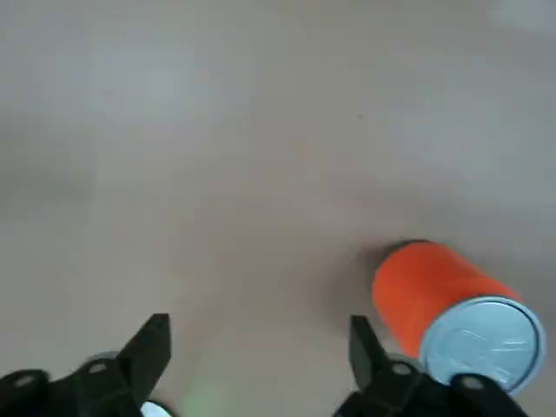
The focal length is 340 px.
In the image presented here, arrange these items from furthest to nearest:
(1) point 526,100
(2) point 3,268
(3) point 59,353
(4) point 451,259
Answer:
1. (3) point 59,353
2. (2) point 3,268
3. (1) point 526,100
4. (4) point 451,259

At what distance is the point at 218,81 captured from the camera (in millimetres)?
554

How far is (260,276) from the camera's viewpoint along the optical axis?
63.2cm

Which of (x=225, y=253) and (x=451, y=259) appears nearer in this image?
(x=451, y=259)

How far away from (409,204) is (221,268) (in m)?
0.362

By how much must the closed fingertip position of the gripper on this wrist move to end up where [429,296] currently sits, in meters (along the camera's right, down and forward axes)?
(0.214, 0.063, 0.303)

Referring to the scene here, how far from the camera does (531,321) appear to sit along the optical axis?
42.2cm

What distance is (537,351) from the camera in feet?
1.420

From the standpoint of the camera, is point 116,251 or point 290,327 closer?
point 116,251

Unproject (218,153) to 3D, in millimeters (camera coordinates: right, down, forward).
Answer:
(-105, -103, 580)

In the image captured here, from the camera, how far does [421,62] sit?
1.810ft

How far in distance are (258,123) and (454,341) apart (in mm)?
433

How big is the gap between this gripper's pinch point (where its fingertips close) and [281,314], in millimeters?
516

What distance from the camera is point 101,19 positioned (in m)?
0.530

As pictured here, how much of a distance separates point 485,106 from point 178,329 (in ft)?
2.257

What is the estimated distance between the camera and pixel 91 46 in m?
0.539

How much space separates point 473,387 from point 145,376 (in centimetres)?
10.5

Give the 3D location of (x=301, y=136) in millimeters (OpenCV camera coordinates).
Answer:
(37, -131, 576)

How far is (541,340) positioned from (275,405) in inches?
19.54

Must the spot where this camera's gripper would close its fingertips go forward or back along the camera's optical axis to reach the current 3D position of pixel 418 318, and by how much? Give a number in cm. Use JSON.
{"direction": "forward", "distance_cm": 29.7}

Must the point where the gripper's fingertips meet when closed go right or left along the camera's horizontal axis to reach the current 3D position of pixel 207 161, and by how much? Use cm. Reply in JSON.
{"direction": "left", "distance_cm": 11.7}

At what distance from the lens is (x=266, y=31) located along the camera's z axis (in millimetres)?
538

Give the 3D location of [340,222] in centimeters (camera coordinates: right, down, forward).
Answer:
(11.1, 1.7, 61.2)

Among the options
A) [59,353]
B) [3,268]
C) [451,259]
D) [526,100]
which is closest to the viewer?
[451,259]

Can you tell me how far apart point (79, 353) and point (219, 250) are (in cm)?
35.7

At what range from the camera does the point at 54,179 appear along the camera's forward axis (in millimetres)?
585
